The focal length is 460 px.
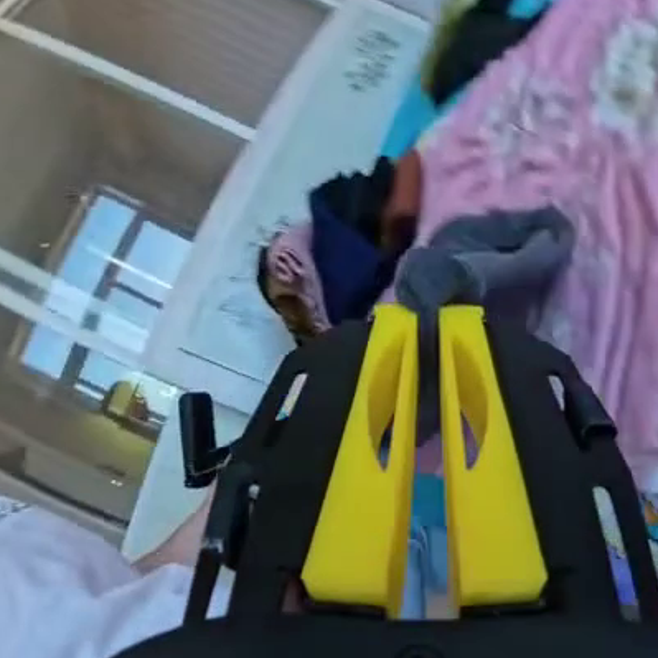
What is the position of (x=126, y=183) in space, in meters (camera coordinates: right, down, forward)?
(-0.804, -0.542, 1.684)

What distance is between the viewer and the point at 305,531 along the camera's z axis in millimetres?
68

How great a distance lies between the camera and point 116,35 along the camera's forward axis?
5.491 ft

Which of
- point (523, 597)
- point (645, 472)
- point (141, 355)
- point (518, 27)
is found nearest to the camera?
point (523, 597)

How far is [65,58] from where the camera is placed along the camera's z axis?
152.6 cm

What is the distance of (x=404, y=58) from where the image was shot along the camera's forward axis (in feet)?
5.603

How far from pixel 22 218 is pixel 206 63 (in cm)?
97.1

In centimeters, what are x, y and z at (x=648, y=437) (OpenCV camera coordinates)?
(19.2, 7.0, 23.3)

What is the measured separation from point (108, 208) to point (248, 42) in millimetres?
942

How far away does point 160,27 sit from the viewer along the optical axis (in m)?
1.734

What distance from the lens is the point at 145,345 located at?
140.0cm

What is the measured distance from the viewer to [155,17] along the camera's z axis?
1732mm

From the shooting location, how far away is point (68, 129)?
1.611 meters

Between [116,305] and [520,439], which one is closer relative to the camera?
[520,439]

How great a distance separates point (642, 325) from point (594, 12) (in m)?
0.482

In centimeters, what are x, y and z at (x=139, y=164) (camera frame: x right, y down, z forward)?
(-76.4, -62.6, 170.0)

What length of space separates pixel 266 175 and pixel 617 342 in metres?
1.430

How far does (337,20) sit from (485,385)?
2117 millimetres

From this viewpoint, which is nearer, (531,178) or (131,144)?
(531,178)

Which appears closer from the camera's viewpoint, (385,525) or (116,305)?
(385,525)

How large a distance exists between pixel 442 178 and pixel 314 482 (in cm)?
82.1

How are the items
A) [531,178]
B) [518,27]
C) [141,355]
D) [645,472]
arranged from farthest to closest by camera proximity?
[141,355]
[518,27]
[531,178]
[645,472]

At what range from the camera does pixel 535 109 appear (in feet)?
1.798
